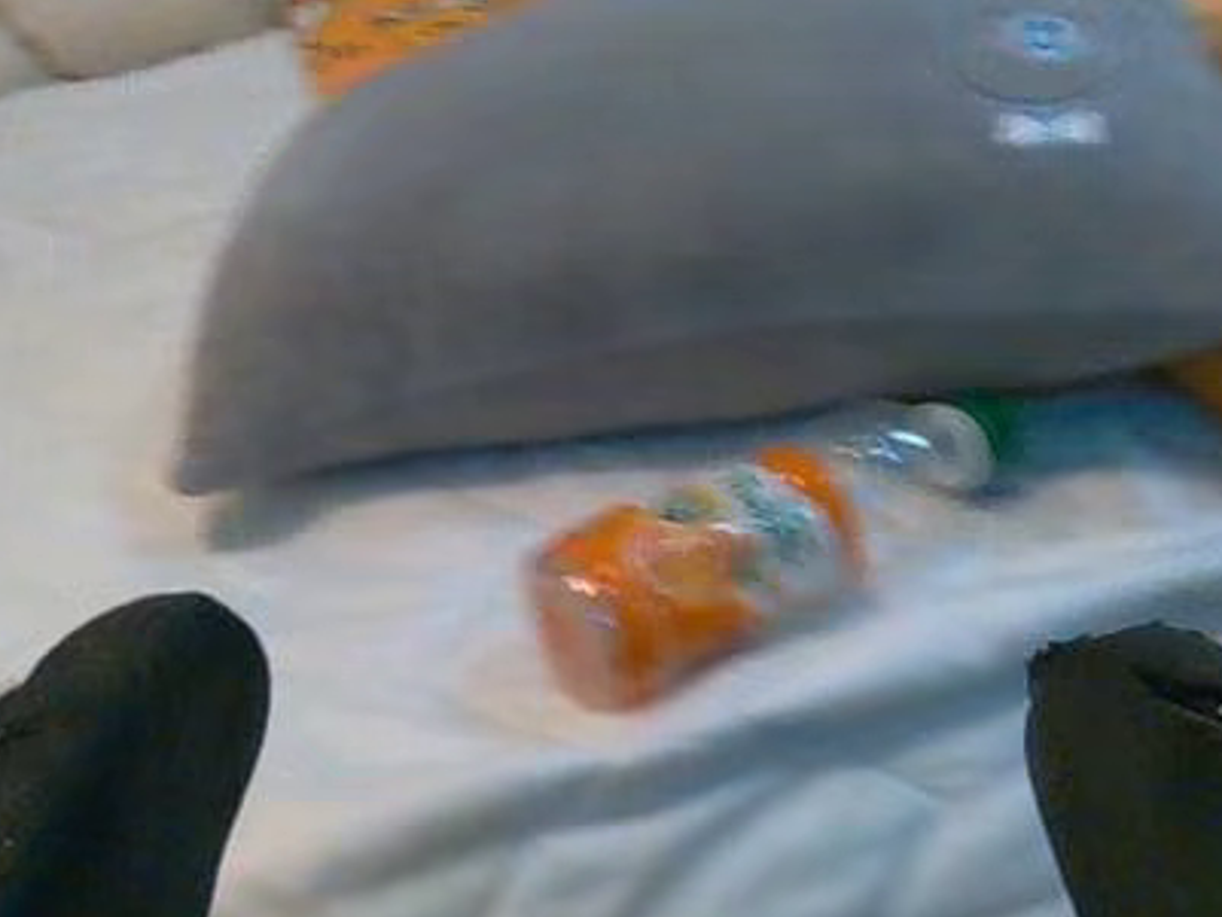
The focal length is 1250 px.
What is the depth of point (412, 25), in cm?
115.3
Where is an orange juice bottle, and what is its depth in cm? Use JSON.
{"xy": [668, 583], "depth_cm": 36.4}
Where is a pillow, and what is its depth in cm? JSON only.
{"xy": [912, 156], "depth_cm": 39.2}
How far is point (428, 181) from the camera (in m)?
0.441
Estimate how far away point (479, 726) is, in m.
0.383
